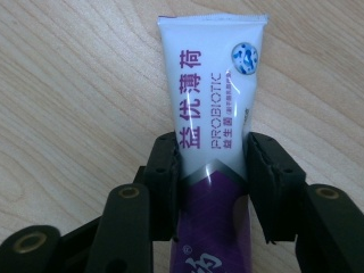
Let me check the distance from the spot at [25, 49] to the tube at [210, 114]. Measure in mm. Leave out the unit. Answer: 96
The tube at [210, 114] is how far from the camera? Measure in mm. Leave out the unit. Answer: 81
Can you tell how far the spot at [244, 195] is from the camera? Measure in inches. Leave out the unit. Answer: 3.3
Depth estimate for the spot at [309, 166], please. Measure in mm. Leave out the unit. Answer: 111
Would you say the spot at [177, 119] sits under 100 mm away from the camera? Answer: Yep
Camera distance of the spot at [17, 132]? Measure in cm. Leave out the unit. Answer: 11.6
